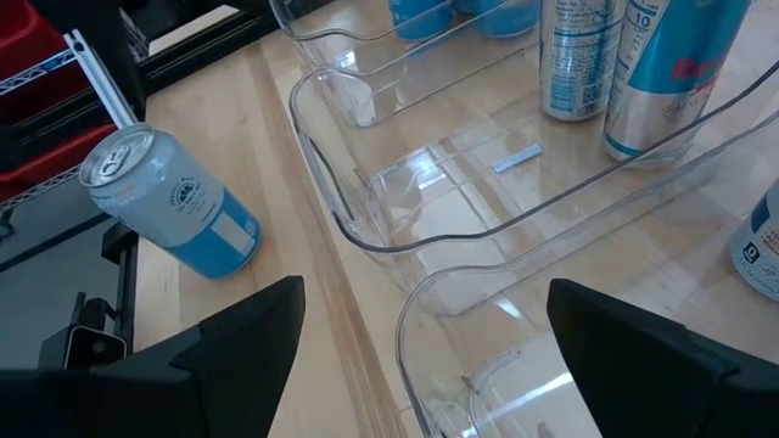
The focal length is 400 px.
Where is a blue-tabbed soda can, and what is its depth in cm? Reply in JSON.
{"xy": [152, 187], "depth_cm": 24.9}
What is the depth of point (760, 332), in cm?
20.1
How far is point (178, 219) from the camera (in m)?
0.270
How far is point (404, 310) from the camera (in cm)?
26.5
